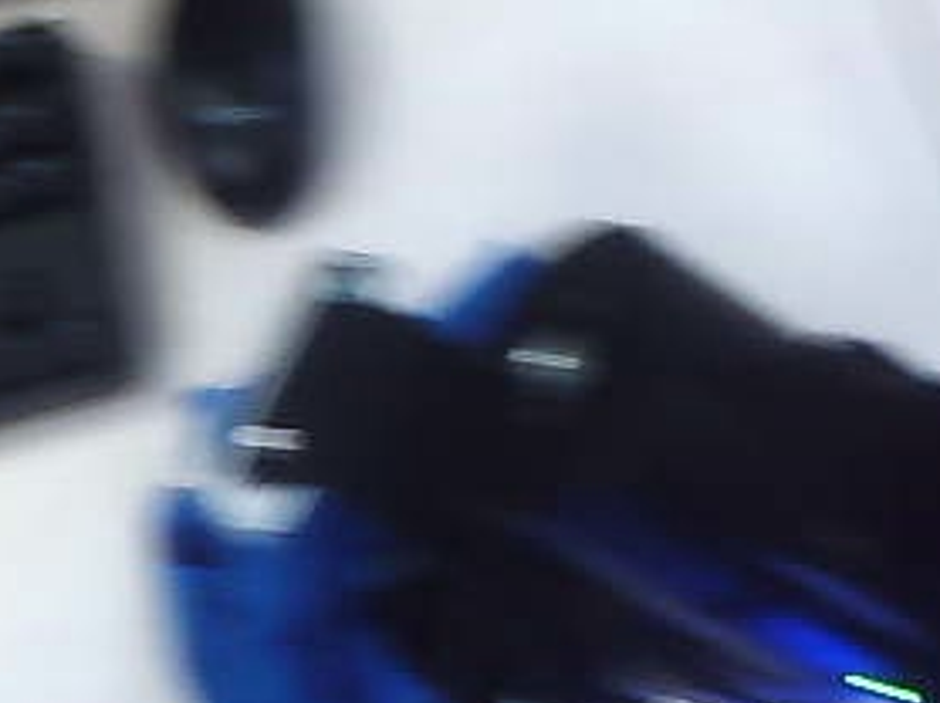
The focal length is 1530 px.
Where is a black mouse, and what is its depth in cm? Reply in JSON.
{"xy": [238, 76], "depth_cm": 52.4}
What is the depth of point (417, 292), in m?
0.515
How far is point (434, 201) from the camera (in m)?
0.527
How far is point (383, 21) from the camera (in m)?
0.560
